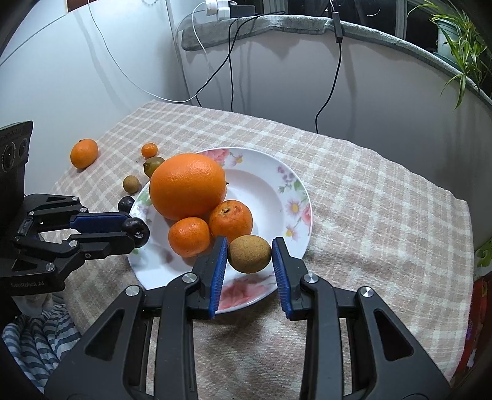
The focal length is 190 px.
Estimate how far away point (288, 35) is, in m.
0.290
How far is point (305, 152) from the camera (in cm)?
25.6
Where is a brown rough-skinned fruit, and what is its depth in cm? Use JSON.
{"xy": [249, 254], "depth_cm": 11.7}
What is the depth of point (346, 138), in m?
0.401
